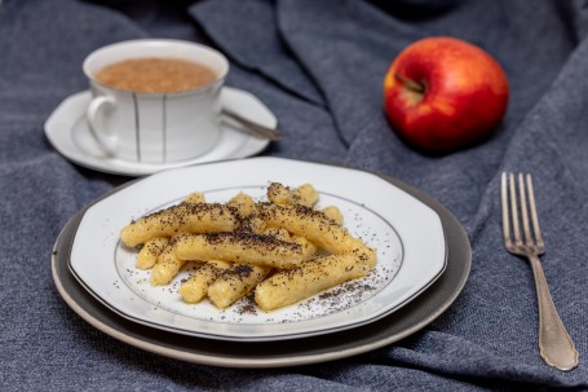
Q1. How far away from the viewer does the gray plate located at (x=273, y=348) sit?
1) 42.0 cm
2) 59.5 cm
A1. 2

Q2. what depth is the red apple located at (x=445, y=93) at
1) 145.3 cm
2) 81.9 cm
A2. 2

Q3. What's the depth to the white cup located at (x=155, y=110)?
1) 78.6 cm
2) 132.2 cm
A3. 1

Q4. Give an estimate of the distance between the white cup located at (x=155, y=110) and the gray plate located at (x=273, y=348).
1) 35.9 cm
2) 24.0 cm
3) 53.6 cm
A4. 2

Q5. depth of the white saucer located at (x=92, y=157)
1) 79.4 cm
2) 54.3 cm
3) 37.2 cm
4) 25.4 cm
A5. 1

Q6. What's the depth to point (x=327, y=98)?
1) 90.0 cm
2) 189.8 cm
3) 42.7 cm
4) 400.3 cm
A6. 1

